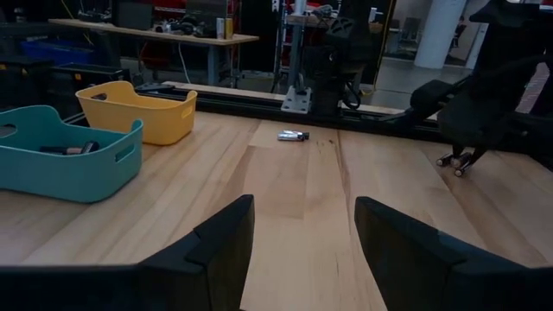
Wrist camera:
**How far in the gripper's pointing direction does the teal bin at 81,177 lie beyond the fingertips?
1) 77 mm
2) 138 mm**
2

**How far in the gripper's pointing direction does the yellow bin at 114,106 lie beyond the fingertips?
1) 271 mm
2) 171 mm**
1

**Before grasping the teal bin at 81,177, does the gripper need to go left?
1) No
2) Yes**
2

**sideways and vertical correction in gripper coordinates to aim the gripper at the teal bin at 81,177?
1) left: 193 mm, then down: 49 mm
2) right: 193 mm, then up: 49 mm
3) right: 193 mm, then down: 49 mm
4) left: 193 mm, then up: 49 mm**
1

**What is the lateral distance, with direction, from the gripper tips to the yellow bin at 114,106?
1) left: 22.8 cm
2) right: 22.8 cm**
1

